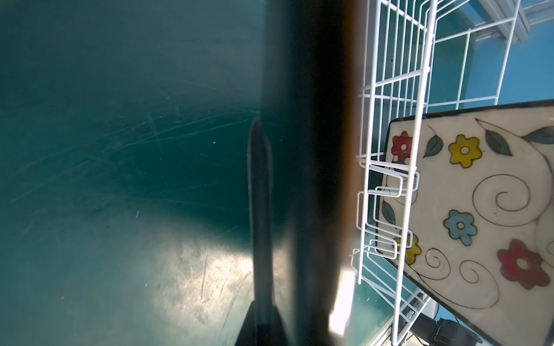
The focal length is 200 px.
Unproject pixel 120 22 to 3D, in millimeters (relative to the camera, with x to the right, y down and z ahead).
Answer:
(-103, -92, 137)

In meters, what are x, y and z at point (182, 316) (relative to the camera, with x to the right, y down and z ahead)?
(-0.091, 0.129, 0.186)

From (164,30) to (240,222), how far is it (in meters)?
0.163

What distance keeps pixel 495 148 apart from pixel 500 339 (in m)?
0.173

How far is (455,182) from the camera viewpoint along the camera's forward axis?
0.774 ft

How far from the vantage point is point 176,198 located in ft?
0.558

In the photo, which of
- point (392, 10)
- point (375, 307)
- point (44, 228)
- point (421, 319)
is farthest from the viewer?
point (421, 319)

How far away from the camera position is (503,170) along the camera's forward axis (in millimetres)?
195

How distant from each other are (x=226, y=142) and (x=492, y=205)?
0.889 ft

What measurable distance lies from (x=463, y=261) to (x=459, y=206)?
5.9 centimetres

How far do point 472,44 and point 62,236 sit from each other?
0.907m

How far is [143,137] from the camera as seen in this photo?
0.151m

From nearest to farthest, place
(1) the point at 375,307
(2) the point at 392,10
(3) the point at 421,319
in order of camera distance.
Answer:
1. (2) the point at 392,10
2. (1) the point at 375,307
3. (3) the point at 421,319

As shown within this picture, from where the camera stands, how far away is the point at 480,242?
212mm

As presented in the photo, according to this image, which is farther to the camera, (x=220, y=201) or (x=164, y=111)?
(x=220, y=201)

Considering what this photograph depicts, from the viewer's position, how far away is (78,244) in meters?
0.137

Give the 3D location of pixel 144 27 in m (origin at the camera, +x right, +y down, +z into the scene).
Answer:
(-0.092, -0.094, 0.144)

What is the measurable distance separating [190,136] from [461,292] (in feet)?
1.086

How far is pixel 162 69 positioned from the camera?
0.154 m

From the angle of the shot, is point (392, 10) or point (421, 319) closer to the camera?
point (392, 10)

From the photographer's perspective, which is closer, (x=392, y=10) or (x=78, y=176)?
(x=78, y=176)

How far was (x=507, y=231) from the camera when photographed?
0.192 m

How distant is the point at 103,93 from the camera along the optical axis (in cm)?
13.6
